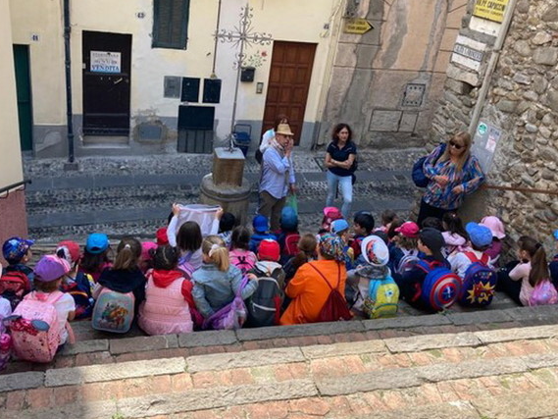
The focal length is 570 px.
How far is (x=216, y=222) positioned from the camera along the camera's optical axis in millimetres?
5571

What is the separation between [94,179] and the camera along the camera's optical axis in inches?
375

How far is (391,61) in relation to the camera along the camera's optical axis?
11.4 meters

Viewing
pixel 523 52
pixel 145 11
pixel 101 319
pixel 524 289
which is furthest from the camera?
pixel 145 11

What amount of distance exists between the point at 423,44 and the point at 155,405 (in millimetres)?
10019

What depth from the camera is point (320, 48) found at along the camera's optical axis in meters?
10.9

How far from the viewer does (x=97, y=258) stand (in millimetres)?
4548

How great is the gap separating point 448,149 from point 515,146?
0.68 meters

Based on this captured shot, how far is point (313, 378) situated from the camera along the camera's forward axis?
346 cm

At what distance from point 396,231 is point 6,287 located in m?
3.53

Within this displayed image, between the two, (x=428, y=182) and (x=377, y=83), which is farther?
(x=377, y=83)

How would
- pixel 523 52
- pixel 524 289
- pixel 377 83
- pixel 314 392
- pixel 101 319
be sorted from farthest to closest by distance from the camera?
pixel 377 83 > pixel 523 52 > pixel 524 289 > pixel 101 319 > pixel 314 392

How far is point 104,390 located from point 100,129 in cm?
798

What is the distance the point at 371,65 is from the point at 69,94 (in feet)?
18.7

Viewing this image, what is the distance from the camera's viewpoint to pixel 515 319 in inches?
179

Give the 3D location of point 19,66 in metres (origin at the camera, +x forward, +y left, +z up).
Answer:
(9.37, 4.35, 2.40)

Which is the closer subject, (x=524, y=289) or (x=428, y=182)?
(x=524, y=289)

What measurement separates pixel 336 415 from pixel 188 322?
56.5 inches

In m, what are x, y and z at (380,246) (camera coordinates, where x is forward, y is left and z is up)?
(4.50, -0.79, -0.29)

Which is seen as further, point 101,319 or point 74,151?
point 74,151

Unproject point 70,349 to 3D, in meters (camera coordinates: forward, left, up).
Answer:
(3.70, 1.38, -0.92)

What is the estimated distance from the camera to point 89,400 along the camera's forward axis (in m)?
3.08

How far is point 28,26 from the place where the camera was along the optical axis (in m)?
9.04
